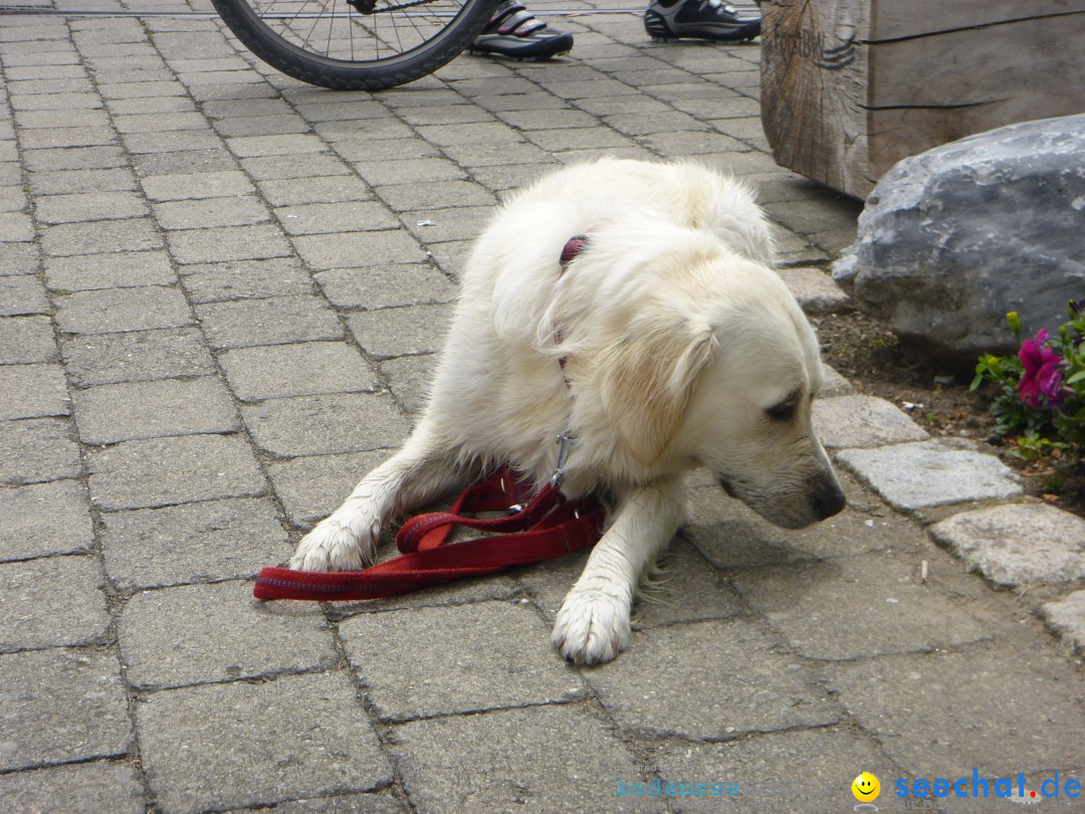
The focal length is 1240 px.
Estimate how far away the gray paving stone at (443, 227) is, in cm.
515.2
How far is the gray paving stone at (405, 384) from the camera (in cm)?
387.3
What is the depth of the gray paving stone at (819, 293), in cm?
446.9
